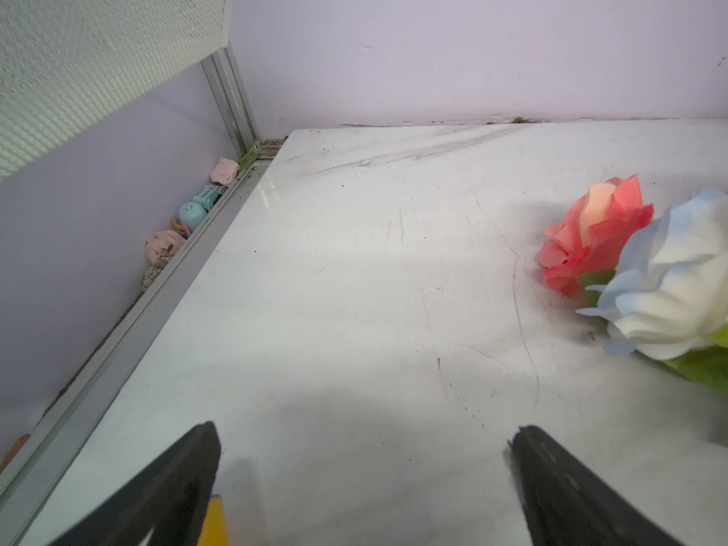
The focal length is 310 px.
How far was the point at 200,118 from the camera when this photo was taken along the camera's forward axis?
15.31 inches

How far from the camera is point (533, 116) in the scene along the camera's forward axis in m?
0.369

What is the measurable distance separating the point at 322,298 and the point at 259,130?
0.334 meters

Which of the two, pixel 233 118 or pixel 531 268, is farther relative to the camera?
pixel 233 118

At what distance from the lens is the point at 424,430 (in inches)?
6.55

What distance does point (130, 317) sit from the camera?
10.32 inches

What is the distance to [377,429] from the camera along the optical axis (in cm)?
17.0

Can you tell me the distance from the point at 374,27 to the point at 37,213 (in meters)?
0.353

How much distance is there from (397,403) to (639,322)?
0.123m

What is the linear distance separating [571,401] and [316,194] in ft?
0.882

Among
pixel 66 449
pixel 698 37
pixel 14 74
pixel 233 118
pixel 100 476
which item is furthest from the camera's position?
pixel 233 118

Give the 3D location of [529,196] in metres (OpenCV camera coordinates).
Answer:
(0.154, -0.066, 0.280)

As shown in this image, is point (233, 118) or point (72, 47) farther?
point (233, 118)

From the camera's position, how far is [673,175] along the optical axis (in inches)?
10.87

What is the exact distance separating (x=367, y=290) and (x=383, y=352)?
0.167 ft

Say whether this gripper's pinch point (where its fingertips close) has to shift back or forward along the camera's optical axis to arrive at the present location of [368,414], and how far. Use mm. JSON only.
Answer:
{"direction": "forward", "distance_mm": 80}

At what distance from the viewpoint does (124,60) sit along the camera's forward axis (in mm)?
146

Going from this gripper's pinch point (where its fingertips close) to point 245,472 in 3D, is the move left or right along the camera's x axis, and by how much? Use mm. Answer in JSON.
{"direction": "left", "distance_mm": 64}

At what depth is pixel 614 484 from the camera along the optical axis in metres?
0.142

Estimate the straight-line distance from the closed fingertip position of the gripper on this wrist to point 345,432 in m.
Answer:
0.083

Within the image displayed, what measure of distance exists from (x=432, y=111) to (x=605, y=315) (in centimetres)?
33.0

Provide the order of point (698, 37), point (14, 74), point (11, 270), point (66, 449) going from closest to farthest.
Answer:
point (14, 74)
point (66, 449)
point (11, 270)
point (698, 37)

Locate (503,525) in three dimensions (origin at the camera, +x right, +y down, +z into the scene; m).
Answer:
(0.063, 0.106, 0.138)

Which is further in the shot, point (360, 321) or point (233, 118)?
point (233, 118)

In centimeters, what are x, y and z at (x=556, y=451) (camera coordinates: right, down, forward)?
(5.2, 4.5, 8.2)

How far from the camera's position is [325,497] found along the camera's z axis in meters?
0.153

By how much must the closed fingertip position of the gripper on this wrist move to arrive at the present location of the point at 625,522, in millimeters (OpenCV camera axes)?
(51, -2, -34)
